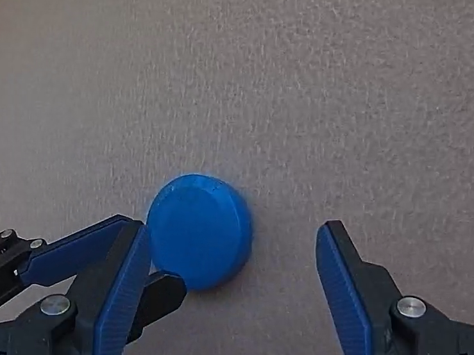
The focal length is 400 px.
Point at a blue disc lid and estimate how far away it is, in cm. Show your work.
Location: (199, 219)
Edges: (191, 174), (209, 287)
Size in pixels = sqrt((209 - 191)**2 + (287 - 174)**2) = 114 px
Real size ~ 4.9 cm
Depth = focal length * real size / size in pixels = 400 * 4.9 / 114 = 17.2 cm
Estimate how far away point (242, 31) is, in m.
0.191
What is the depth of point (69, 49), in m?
0.267
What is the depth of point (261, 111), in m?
0.175
